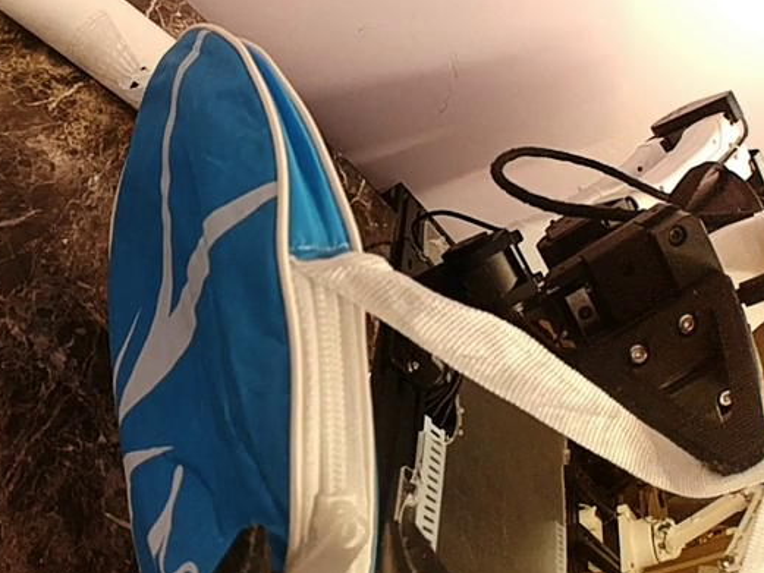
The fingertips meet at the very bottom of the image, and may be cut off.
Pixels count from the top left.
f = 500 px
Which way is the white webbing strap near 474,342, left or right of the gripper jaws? right
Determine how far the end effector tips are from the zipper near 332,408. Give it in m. 0.029m
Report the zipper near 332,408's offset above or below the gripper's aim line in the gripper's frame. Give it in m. up: 0.022m
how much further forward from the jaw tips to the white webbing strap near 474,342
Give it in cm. 3.2cm
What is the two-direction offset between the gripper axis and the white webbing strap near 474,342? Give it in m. right: 0.033m and up: 0.029m
